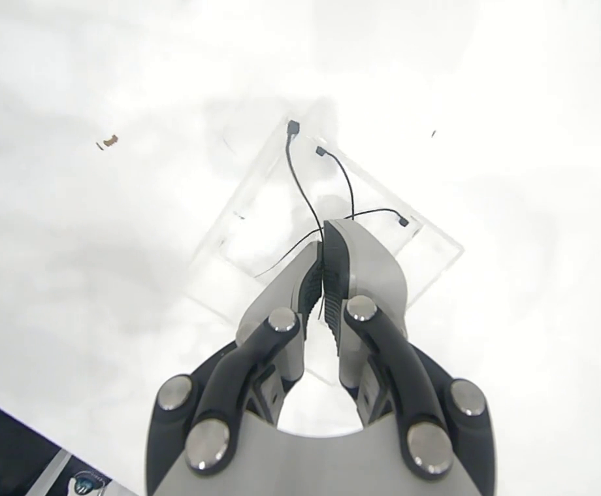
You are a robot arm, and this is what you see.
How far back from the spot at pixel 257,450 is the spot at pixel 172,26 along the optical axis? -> 2.9 inches.
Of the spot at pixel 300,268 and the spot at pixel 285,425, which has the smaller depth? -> The spot at pixel 300,268.
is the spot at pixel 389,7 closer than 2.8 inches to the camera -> No.
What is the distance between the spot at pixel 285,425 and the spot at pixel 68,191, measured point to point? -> 8.1 inches.
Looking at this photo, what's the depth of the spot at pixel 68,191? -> 6.7 inches.
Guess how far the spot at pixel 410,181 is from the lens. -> 5.9 inches.
